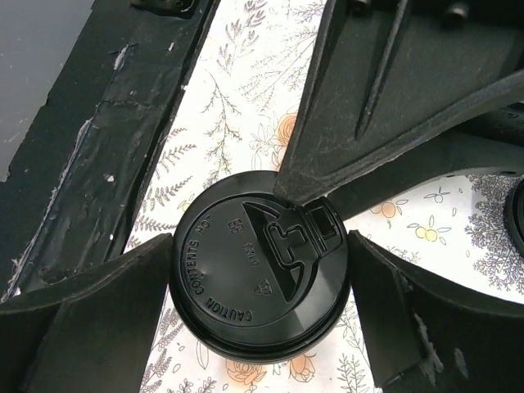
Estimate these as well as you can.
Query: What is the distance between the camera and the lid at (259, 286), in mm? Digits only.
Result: 134
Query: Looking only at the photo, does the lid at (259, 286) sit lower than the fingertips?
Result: yes
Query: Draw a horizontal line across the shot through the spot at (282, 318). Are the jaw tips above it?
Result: yes
